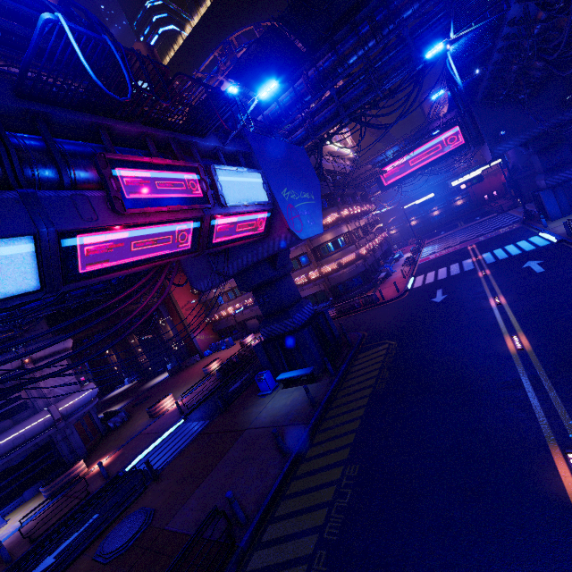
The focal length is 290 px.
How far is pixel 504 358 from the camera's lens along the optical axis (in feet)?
35.1

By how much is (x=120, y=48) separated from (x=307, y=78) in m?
17.4

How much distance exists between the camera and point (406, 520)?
6770 millimetres

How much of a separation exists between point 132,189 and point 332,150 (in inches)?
1252

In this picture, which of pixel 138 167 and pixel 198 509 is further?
pixel 198 509

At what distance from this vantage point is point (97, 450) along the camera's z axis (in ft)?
71.4

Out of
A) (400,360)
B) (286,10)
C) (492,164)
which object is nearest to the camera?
(400,360)

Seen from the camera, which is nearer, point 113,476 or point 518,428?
point 518,428

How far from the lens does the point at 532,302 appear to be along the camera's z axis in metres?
13.7

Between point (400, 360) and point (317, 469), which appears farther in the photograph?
point (400, 360)

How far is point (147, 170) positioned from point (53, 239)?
326cm

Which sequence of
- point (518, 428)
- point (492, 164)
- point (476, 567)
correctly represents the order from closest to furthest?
point (476, 567) → point (518, 428) → point (492, 164)

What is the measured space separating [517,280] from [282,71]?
2057cm

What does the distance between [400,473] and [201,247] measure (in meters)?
9.75

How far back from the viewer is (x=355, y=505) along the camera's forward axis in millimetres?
7754

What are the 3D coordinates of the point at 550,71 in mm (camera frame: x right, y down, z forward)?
(16723, -13554, 18109)

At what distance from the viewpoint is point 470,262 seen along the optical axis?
82.3 ft

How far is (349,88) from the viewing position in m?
20.1

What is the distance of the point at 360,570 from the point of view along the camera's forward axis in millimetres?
6207

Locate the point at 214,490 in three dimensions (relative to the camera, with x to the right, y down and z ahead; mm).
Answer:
(-2724, 7732, 10828)

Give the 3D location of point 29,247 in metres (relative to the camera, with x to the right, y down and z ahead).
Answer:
(-5.49, -0.83, 6.14)

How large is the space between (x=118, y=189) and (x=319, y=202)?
44.6ft

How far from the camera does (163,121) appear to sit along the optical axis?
9984 mm
